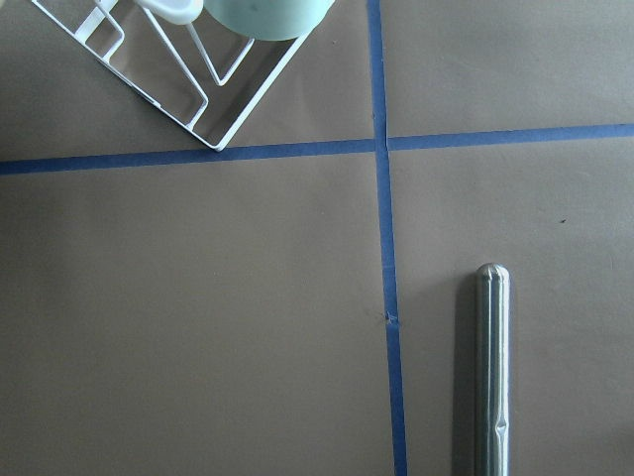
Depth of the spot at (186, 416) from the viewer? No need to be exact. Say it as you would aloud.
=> Three hundred forty-seven millimetres.
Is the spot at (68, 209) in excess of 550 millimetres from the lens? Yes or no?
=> No.
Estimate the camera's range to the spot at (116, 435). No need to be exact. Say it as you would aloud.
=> Three hundred forty-six millimetres.
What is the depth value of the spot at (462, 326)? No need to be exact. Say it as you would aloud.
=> Three hundred fifty-two millimetres.
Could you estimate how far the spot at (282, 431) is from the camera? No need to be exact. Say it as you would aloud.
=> Three hundred fifty millimetres.
